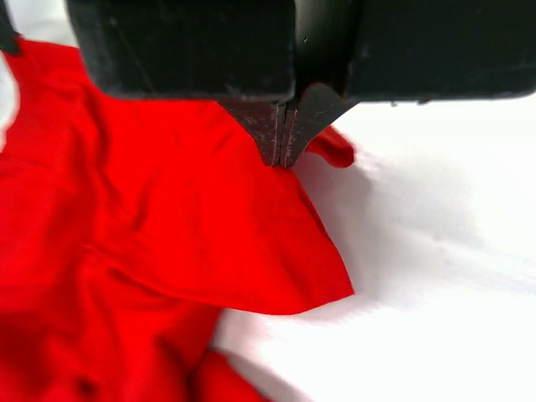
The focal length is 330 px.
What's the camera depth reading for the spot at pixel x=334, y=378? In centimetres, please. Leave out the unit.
17.9
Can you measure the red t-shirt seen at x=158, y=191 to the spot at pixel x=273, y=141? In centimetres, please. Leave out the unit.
18.3
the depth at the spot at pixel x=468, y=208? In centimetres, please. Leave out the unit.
17.6
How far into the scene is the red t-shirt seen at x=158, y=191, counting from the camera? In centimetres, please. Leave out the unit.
26.7
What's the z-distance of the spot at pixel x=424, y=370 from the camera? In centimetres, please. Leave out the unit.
16.2
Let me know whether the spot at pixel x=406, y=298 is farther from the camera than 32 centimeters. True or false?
False
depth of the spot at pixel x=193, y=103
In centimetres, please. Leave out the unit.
27.8
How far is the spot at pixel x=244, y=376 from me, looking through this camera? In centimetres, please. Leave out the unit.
19.9
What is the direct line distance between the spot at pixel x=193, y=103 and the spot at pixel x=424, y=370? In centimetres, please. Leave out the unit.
24.7
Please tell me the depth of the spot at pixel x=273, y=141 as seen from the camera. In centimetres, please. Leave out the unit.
10.9
